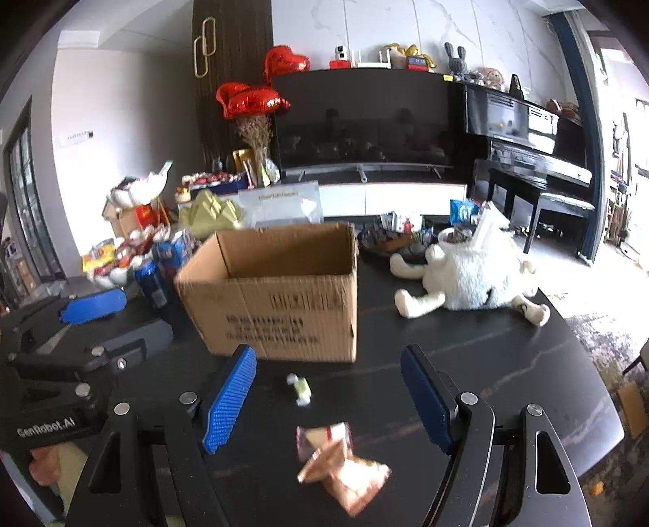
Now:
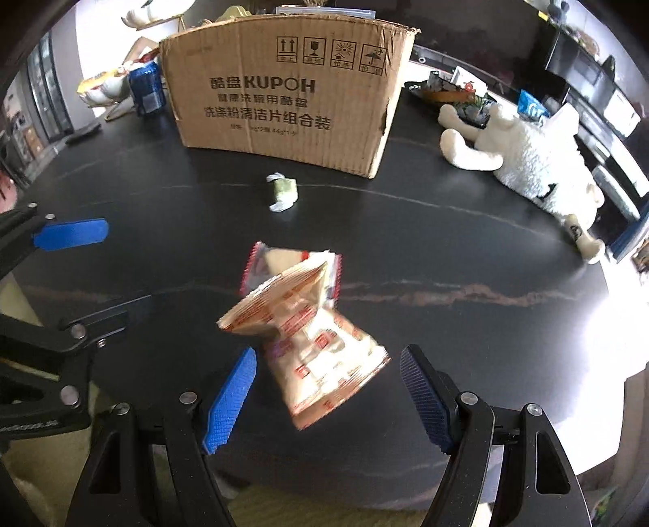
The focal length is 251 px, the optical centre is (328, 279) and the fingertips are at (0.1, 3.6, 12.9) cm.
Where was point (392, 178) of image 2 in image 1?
[366, 350]
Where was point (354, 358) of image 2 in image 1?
[371, 475]
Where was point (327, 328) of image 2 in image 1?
[352, 466]
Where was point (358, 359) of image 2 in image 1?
[373, 475]
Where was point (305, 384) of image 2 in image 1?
[349, 495]
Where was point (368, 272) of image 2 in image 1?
[366, 426]
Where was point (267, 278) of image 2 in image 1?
[313, 450]
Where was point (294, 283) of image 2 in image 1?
[330, 450]
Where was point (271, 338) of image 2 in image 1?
[326, 478]
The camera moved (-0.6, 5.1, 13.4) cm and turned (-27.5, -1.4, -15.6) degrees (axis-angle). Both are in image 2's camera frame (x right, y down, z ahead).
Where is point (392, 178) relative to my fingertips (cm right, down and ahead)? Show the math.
In image 1: (366, 350)
Lens distortion: too large to triangulate
Depth by eye ≈ 23.5 cm
Right of the camera ≈ 6.6 cm
Down from the camera ≈ -10.2 cm
Offset = (right, down, depth) - fingertips = (6.6, -10.2, 23.5) - (0.1, 3.6, 12.9) = (6.5, -13.8, 10.6) cm
Between the fingers? no
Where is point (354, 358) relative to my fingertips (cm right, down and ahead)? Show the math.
In image 1: (371, 475)
Lens distortion: too large to triangulate
Depth by eye ≈ 13.0 cm
Right of the camera ≈ 1.4 cm
Down from the camera ≈ 4.3 cm
Offset = (right, down, depth) - fingertips = (1.4, 4.3, 13.0) - (0.1, 3.6, 12.9) = (1.3, 0.7, 0.1) cm
Between the fingers? yes
